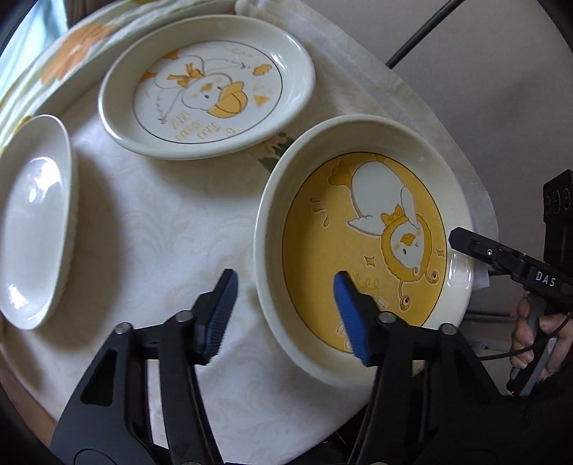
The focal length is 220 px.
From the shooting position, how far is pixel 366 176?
159mm

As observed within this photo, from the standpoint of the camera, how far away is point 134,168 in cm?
12.2

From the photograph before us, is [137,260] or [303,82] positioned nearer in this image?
[137,260]

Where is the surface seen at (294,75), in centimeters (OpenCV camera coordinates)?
(0.6, -12.7, 16.5)

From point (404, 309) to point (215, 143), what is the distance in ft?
0.596

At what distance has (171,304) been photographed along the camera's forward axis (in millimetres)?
113

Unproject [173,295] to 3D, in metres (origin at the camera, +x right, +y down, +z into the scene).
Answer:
(-0.069, 0.046, 0.114)

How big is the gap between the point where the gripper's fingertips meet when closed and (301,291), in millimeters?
13

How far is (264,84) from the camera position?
16.0cm

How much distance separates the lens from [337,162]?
6.09 inches

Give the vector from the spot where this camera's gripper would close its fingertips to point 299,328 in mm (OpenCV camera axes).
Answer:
(7, 32, -7)

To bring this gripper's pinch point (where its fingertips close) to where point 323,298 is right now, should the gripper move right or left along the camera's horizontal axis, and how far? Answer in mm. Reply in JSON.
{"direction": "right", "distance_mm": 23}

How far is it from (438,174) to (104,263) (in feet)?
0.854

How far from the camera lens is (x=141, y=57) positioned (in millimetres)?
124

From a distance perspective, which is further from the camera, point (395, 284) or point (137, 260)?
point (395, 284)

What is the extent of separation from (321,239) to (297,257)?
0.78 inches

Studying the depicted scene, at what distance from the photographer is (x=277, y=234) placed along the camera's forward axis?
5.12 inches

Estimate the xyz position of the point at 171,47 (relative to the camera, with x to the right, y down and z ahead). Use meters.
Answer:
(-0.108, -0.160, 0.136)

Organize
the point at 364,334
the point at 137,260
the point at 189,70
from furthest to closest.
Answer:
the point at 189,70 → the point at 137,260 → the point at 364,334

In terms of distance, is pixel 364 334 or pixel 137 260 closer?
pixel 364 334

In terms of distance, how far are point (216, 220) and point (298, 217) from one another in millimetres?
52

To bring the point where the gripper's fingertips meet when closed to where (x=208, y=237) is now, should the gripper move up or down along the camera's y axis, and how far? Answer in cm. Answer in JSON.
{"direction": "up", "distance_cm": 2.4}

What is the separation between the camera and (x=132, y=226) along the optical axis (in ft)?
0.379

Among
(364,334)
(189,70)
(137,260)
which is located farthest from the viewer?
(189,70)

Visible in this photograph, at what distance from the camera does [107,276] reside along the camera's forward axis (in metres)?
0.104

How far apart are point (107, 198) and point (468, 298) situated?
0.980 feet

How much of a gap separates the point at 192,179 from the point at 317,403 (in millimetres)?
182
